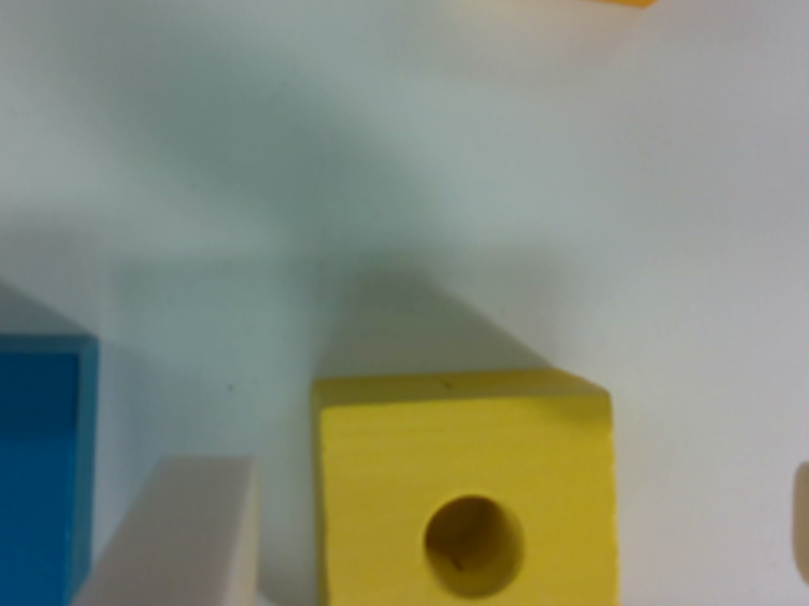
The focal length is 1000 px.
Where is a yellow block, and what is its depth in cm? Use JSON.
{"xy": [466, 489], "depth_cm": 17.0}
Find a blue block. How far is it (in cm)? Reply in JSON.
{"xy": [1, 407], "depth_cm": 16.9}
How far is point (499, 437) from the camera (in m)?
0.170
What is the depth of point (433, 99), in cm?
20.0
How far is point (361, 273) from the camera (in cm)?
20.0
